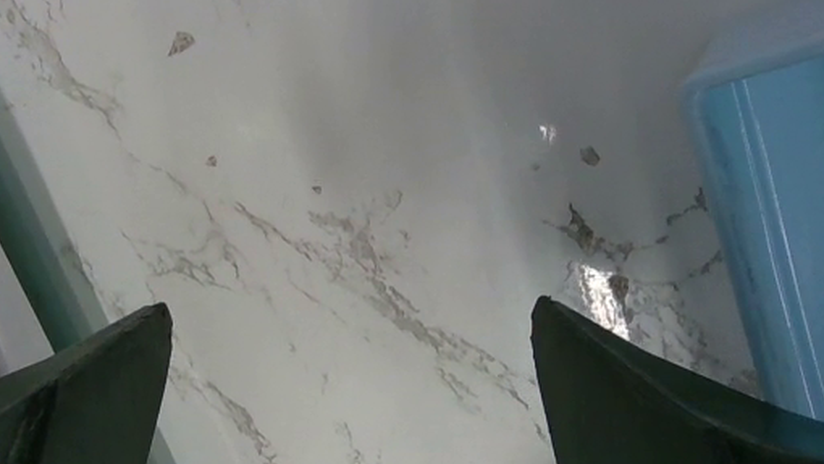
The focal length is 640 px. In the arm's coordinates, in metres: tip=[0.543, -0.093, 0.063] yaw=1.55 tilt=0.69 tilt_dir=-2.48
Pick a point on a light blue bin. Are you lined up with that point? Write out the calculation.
Light blue bin: pixel (776, 88)
Going straight down, the gripper lands at: (420, 250)
Offset right in the picture ≈ 0.079 m
Offset up in the picture ≈ 0.053 m
Picture right, in the arm's axes = (cos(yaw), sin(yaw)) = (cos(1.55), sin(1.55)) = (0.021, 1.000)
Picture up, in the arm's axes = (-sin(yaw), cos(yaw)) = (-1.000, 0.021)
Move = offset right × picture right + offset up × picture up = 0.079 × (0.021, 1.000) + 0.053 × (-1.000, 0.021) = (-0.051, 0.080) m
New position = tip + move = (0.543, -0.093) + (-0.051, 0.080) = (0.492, -0.013) m
Length of the move = √((-0.051)² + 0.080²) = 0.095 m
Lined up (within 0.02 m)? 0.095 ≥ 0.02, so no
